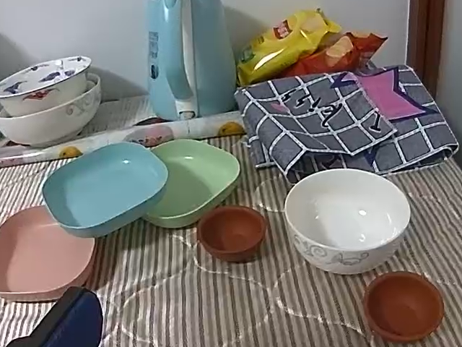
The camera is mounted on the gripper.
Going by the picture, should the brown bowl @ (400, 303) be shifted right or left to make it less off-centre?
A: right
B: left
B
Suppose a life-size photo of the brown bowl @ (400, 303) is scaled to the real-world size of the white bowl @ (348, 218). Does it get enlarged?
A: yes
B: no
A
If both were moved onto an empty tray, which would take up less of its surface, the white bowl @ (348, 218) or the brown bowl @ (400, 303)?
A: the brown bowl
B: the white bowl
A
